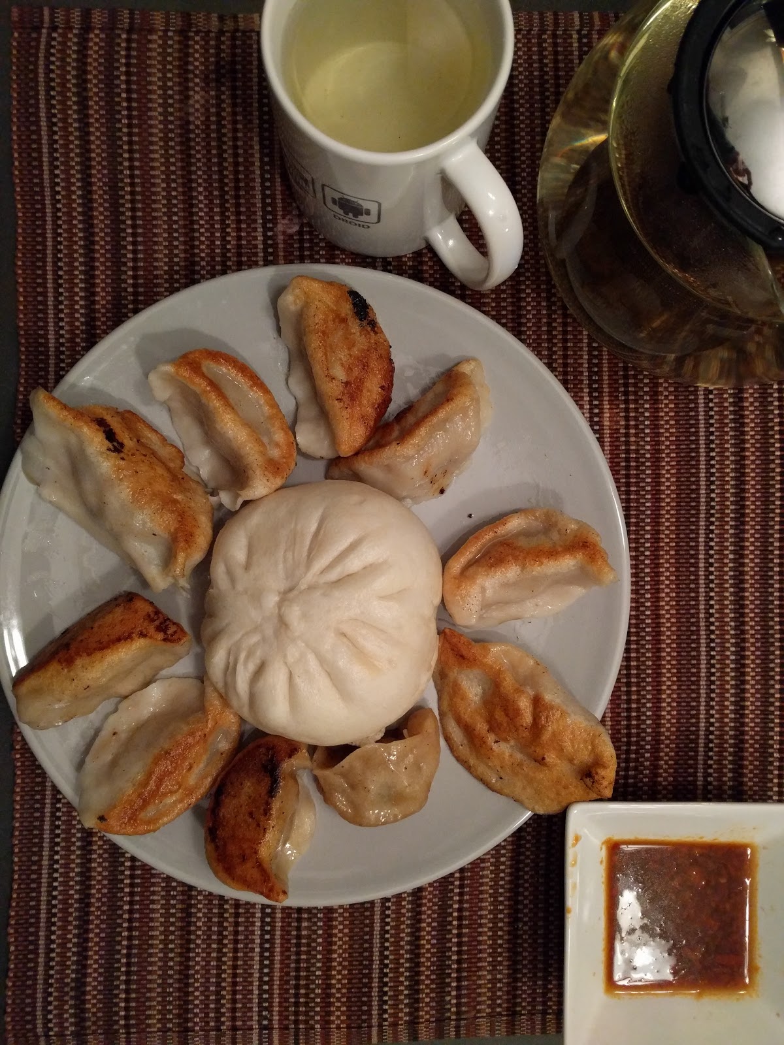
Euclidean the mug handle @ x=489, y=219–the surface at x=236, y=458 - 14.4 cm
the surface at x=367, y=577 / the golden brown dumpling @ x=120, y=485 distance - 10.3 cm
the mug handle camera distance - 38.5 cm
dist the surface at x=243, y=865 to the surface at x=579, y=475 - 20.6 cm
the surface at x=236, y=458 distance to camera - 45.6 cm
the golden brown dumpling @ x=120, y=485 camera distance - 43.6 cm
